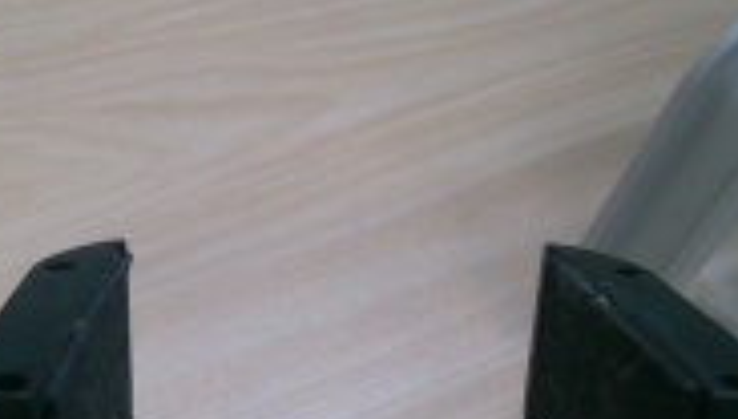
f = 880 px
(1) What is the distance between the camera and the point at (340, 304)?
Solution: Roughly 213 mm.
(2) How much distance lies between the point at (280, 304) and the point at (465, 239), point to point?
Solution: Around 58 mm, point to point.
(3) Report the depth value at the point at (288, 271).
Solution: Somewhere near 218 mm.
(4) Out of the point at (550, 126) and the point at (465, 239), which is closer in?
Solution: The point at (465, 239), I think.
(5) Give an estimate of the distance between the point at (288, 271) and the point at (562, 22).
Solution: Best guess: 169 mm.
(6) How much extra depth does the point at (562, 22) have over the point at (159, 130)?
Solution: It's 88 mm deeper.
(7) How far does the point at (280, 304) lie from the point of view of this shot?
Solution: I'd say 209 mm.
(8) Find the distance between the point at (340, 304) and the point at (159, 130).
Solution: It comes to 77 mm.
